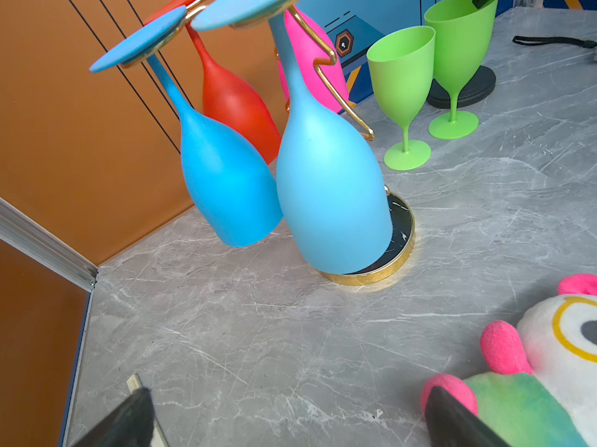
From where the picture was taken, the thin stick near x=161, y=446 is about 13.1 inches away.
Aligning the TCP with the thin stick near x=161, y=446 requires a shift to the left.
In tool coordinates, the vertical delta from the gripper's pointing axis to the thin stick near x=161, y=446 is 10.4 inches down.
